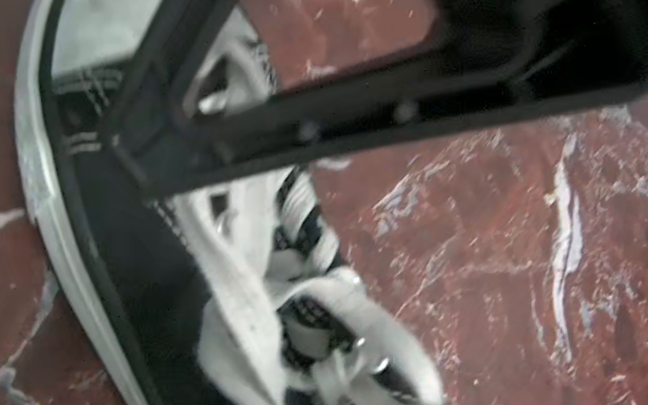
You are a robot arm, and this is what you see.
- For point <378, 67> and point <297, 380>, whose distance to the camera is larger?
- Point <297, 380>.
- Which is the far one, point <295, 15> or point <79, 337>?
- Point <295, 15>.
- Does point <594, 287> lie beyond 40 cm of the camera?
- No.
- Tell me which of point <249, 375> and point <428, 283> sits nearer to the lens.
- Point <249, 375>.
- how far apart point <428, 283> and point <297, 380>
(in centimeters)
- 11.5 cm.
